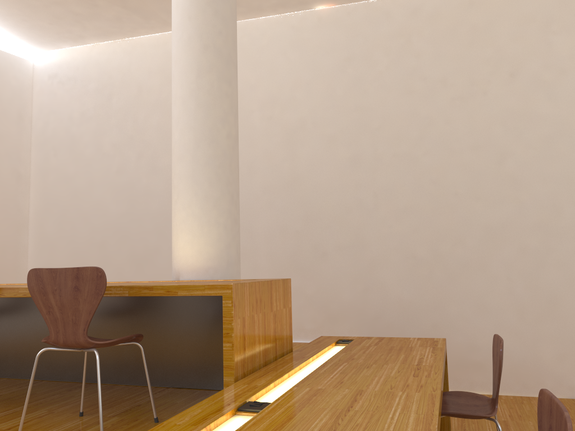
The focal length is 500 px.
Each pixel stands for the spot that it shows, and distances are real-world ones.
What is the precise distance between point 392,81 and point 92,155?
324 cm

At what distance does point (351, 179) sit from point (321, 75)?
3.41ft

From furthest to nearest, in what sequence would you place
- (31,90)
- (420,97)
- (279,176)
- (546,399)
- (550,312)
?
(31,90) > (279,176) > (420,97) > (550,312) > (546,399)

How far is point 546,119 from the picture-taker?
4020 mm

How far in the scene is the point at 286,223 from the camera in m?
4.64

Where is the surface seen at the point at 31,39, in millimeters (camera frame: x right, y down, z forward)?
(-2804, -1926, 5447)

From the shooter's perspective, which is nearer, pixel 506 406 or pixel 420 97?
pixel 506 406

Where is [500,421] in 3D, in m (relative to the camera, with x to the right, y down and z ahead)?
(1.40, 1.36, 3.27)

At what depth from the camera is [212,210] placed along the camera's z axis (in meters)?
2.99

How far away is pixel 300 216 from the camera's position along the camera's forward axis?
4601 mm

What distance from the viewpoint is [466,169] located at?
418 cm

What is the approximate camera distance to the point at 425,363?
2.20 m

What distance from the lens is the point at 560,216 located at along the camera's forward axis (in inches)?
154

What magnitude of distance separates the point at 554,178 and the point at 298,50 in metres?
2.52

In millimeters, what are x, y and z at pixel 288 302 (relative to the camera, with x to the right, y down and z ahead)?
(8, 464, 2663)

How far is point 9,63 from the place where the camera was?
5466mm

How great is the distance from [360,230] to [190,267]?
75.2 inches

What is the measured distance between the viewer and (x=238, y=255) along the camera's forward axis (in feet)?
10.2

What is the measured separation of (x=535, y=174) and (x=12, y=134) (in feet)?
17.2

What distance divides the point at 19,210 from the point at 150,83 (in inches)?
79.7

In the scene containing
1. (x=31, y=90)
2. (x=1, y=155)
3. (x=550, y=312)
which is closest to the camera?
(x=550, y=312)

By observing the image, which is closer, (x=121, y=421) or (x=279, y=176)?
(x=121, y=421)

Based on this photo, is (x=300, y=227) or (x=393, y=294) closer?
(x=393, y=294)
